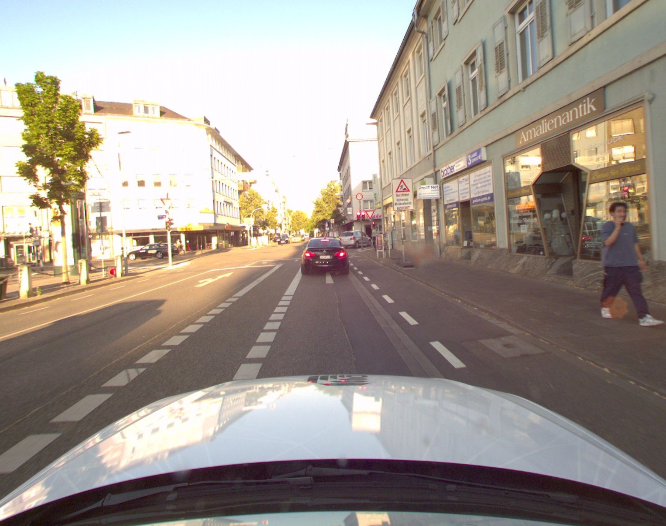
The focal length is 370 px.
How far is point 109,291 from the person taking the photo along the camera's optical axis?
13.5 metres

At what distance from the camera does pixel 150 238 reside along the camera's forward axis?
1752 inches

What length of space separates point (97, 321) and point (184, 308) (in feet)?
5.48

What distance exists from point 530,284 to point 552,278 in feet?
1.89

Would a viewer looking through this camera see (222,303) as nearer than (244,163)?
Yes

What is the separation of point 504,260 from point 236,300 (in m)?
7.64

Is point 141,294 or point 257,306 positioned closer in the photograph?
point 257,306

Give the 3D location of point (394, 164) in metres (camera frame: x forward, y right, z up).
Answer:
(25.08, 4.28, 6.76)

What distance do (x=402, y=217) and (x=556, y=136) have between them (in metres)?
16.4

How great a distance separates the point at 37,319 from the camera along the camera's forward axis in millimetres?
8278

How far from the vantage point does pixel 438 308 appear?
284 inches

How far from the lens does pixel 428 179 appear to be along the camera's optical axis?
16.5 meters

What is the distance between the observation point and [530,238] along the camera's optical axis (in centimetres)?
1066

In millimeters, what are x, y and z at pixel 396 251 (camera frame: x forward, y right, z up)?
(24368, 4242, 803)

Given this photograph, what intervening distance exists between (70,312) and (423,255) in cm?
1517

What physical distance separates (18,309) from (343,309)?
9.99 m

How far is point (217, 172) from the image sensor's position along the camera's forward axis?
52234 millimetres

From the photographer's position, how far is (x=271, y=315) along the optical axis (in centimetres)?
722

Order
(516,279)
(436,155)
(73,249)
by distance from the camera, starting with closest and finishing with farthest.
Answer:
(516,279)
(436,155)
(73,249)

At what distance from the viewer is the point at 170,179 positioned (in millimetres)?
48337

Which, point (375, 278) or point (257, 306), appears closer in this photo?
point (257, 306)

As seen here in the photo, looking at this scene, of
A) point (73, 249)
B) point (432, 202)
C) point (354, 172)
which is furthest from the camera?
point (354, 172)

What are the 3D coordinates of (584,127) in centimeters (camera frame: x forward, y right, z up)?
(715, 503, 267)
